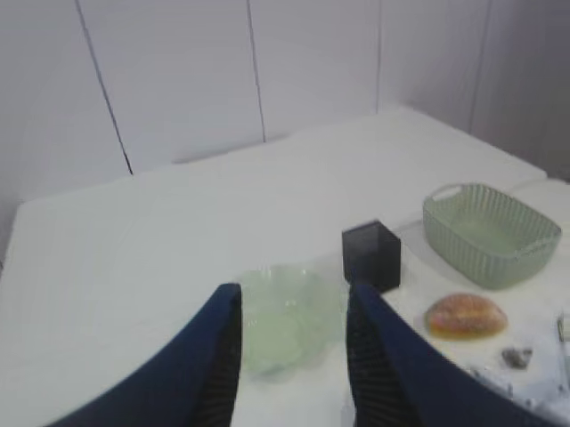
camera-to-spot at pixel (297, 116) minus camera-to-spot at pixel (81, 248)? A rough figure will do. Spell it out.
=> Fifteen inches
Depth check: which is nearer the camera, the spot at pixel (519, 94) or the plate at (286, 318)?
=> The plate at (286, 318)
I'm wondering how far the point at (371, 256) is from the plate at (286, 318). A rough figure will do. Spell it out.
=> Seven inches
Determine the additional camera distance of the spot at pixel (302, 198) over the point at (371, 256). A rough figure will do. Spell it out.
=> Thirteen inches
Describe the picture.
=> A dark two-fingered gripper reaches over a white table holding a pale green plate, a black box, a green basket, a brown bread-like item and a few small objects.
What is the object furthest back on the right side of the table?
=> It is a pale green basket.
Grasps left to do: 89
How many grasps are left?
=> There are 89 grasps left to do.
